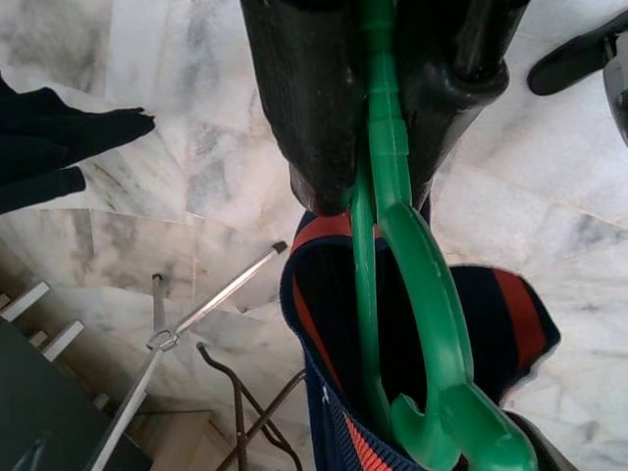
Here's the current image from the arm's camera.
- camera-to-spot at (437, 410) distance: 6 cm
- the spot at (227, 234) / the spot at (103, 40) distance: 52 cm
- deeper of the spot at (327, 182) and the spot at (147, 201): The spot at (147, 201)
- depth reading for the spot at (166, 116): 90 cm
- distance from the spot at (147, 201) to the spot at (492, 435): 111 cm
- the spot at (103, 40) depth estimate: 85 cm
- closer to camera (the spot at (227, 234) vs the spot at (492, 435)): The spot at (492, 435)
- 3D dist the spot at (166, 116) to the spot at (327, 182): 95 cm
